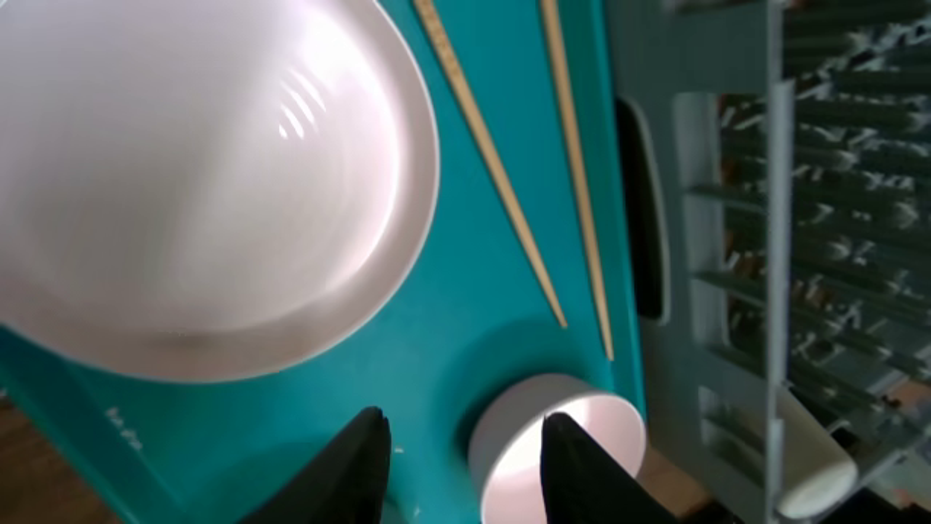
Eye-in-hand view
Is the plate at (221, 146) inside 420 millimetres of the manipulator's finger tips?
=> yes
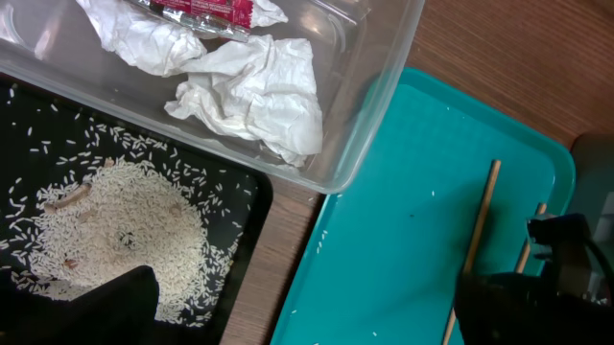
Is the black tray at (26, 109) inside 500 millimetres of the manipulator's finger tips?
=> yes
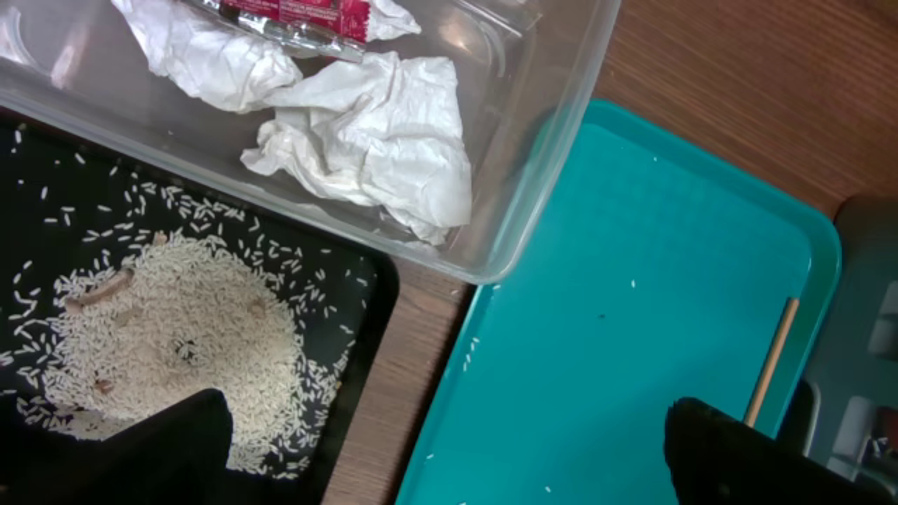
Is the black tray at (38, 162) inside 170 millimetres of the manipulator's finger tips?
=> no
